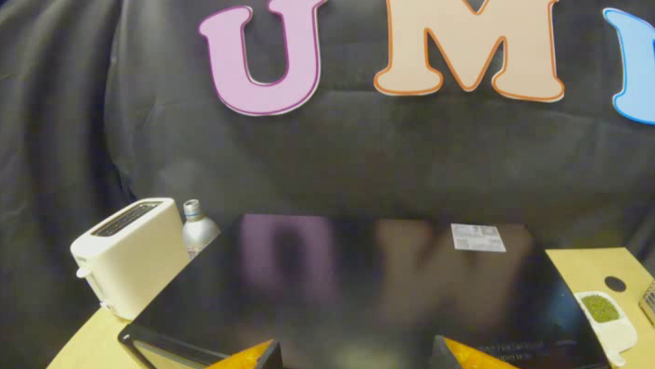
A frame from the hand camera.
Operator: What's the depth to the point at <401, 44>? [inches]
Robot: 20.2 in.
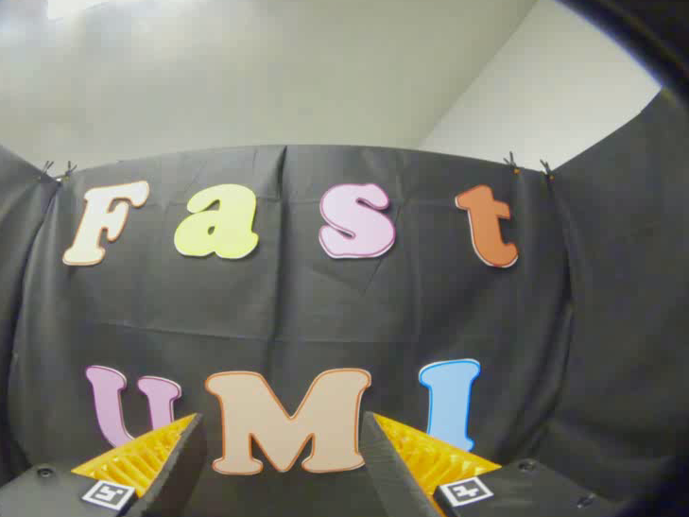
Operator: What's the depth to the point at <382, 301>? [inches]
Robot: 29.9 in.
